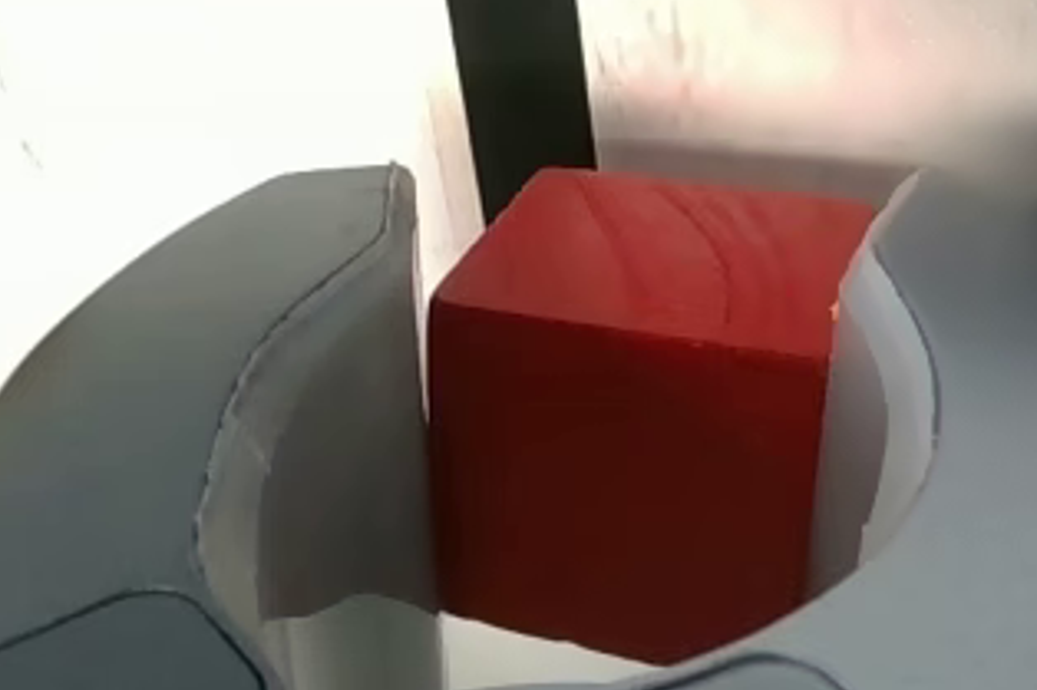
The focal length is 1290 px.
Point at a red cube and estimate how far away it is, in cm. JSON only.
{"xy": [632, 331], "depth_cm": 12.0}
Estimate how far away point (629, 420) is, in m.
0.12
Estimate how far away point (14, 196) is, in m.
0.22
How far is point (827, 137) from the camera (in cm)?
17.1
